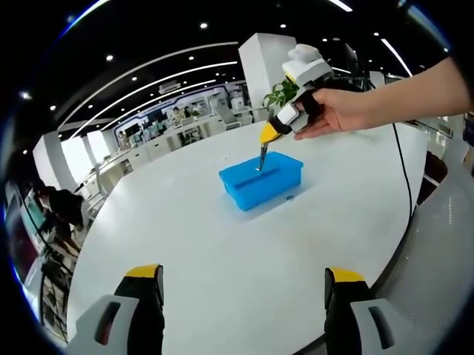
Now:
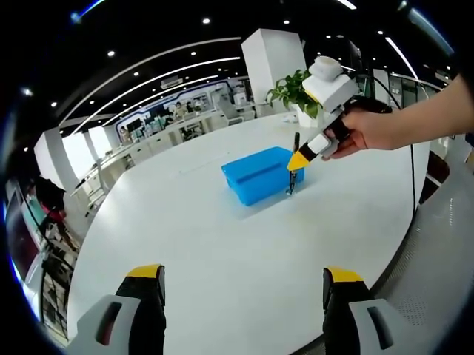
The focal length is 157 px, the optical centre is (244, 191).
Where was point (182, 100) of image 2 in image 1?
[180, 105]
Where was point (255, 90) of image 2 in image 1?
[252, 95]
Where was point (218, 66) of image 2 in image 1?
[216, 71]
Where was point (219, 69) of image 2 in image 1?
[217, 74]
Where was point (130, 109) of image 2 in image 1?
[128, 113]
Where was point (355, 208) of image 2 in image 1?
[353, 211]
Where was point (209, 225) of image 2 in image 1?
[208, 230]
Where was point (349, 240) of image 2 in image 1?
[347, 243]
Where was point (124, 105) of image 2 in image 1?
[123, 110]
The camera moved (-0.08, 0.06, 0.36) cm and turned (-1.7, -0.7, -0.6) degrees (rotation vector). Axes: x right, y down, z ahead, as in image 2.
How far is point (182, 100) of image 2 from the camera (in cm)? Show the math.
Same point in image 1: (180, 105)
Lens distortion: too large to triangulate
Depth by eye ≈ 441.2 cm
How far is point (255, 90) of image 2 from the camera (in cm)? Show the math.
Same point in image 1: (252, 95)
Lens distortion: too large to triangulate
Depth by eye ≈ 290.5 cm
